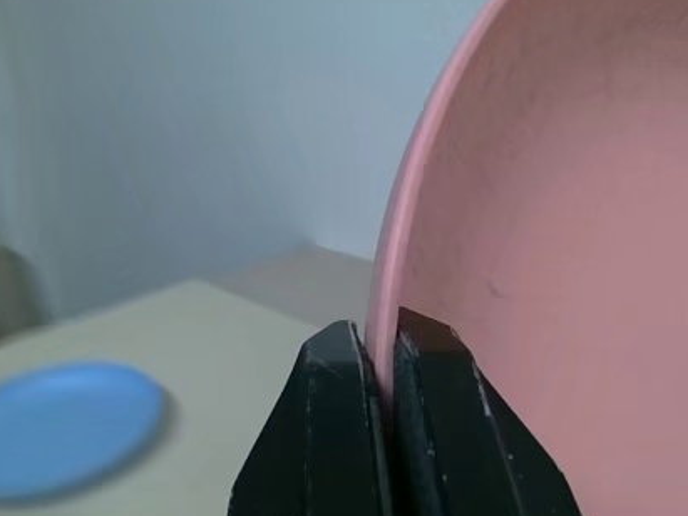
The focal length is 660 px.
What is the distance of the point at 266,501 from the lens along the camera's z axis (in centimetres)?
6.2

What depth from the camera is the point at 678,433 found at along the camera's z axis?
148 mm

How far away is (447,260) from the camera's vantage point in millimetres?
114

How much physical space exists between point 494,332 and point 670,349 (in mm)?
52

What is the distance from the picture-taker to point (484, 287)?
0.121m

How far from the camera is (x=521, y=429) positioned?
69 mm

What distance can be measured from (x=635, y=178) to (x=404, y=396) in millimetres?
97

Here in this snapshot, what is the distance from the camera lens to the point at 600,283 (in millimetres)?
138

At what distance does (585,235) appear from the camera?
0.137 metres

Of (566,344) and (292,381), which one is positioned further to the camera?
(566,344)

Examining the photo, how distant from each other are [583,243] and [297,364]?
8.2 cm

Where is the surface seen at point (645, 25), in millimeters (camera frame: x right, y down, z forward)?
(61, -47, 140)

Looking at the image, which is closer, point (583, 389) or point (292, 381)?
point (292, 381)

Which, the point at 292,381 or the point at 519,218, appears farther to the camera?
the point at 519,218

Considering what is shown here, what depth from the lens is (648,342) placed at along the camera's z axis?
0.474 feet

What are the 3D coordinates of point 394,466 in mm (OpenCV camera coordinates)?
(6, 23, 74)

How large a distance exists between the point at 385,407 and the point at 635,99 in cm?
10.2

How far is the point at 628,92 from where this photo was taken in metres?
0.144

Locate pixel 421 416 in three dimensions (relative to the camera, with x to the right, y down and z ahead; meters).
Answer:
(0.008, 0.017, 0.069)

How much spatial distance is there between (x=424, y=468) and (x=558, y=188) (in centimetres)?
8.4

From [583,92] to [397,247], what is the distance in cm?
7.3
